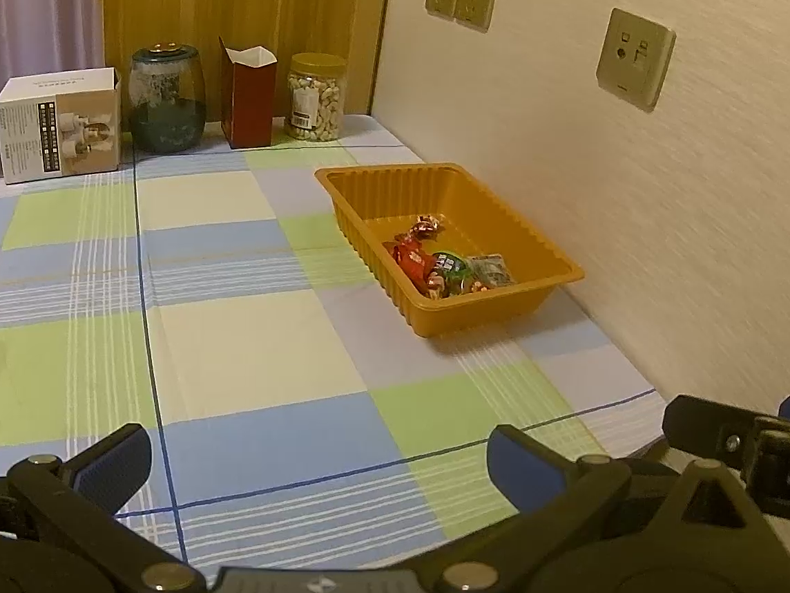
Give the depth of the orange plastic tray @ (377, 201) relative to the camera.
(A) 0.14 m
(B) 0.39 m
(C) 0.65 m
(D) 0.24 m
C
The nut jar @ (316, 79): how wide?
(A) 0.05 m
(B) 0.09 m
B
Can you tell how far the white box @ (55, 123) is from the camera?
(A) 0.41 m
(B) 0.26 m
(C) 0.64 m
C
